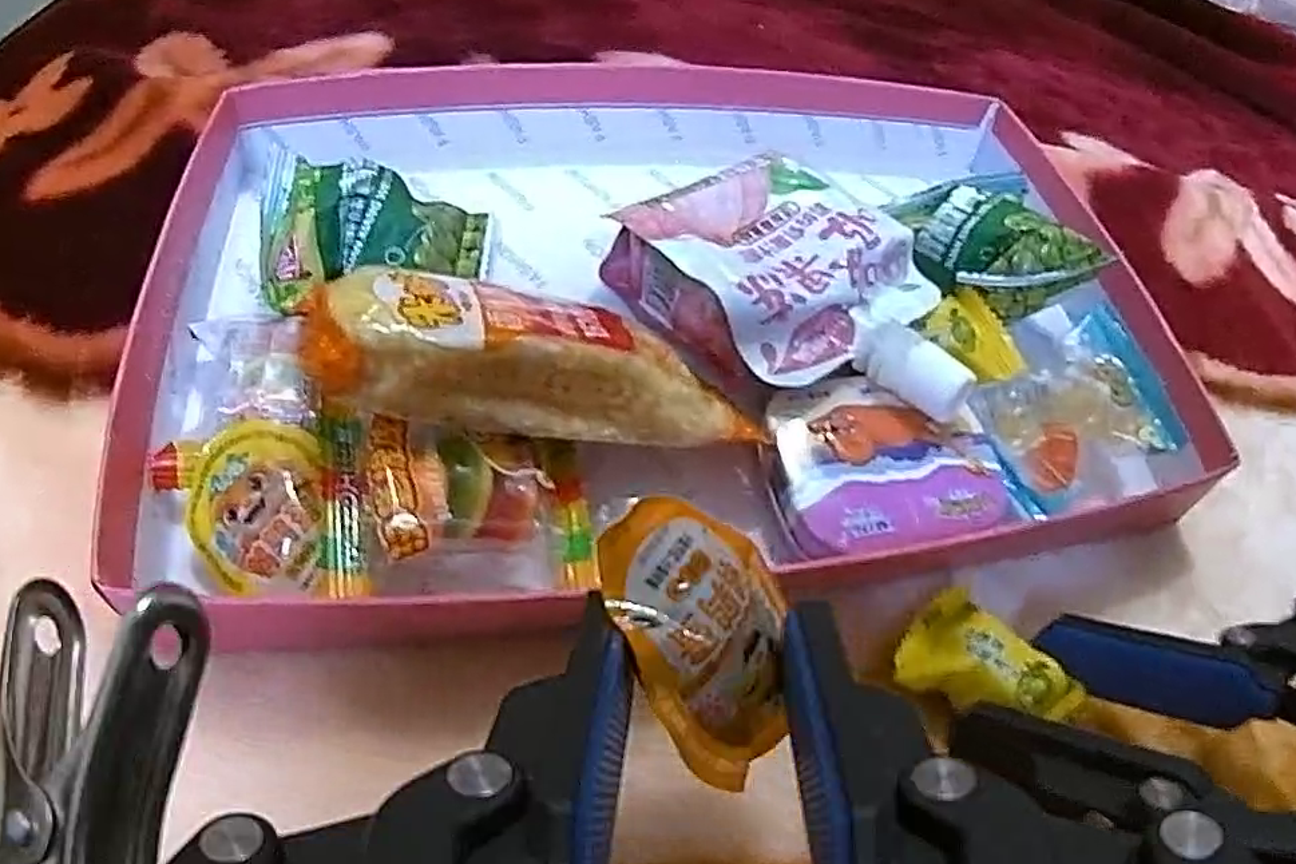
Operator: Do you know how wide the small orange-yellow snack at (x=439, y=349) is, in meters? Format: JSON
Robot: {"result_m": 0.029}
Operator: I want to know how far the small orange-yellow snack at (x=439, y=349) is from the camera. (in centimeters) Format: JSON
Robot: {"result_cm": 15.1}
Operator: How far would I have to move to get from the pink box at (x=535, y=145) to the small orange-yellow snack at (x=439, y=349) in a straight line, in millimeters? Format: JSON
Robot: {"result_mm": 134}
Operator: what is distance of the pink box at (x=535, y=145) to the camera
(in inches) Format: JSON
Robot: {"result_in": 10.3}
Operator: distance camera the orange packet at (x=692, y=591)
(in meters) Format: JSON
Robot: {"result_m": 0.114}
